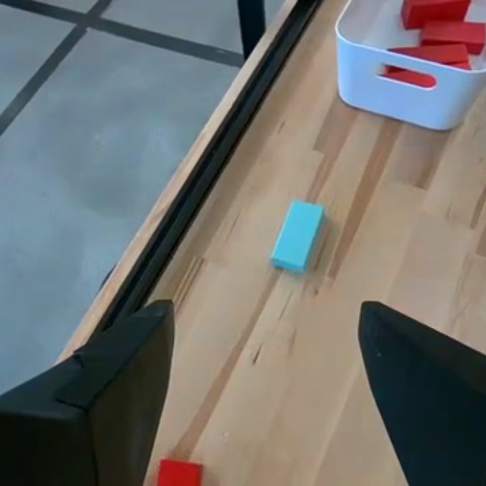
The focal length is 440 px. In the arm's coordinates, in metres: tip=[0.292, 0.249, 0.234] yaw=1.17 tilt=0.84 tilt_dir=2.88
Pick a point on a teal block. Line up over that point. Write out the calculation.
Teal block: at (300, 230)
Spot straight below the gripper: (303, 422)
Error right in the picture ~ 0.009 m
Error up in the picture ~ 0.154 m
Picture right, in the arm's axes = (cos(yaw), sin(yaw)) = (cos(1.17), sin(1.17)) = (0.390, 0.921)
Picture up, in the arm's axes = (-sin(yaw), cos(yaw)) = (-0.921, 0.390)
Move = error right * picture right + error up * picture up = 0.009 * (0.390, 0.921) + 0.154 * (-0.921, 0.390) = (-0.138, 0.068) m
Goal = tip + move = (0.292, 0.249) + (-0.138, 0.068) = (0.154, 0.317) m
Length of the move = sqrt((-0.138)**2 + 0.068**2) = 0.154 m
Lined up before moving (within 0.02 m)? 0.154 >= 0.02, so no
